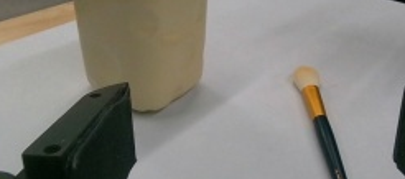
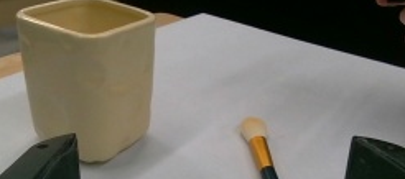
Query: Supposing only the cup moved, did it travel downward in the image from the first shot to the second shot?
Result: yes
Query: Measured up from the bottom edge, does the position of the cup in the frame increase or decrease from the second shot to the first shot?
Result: increase
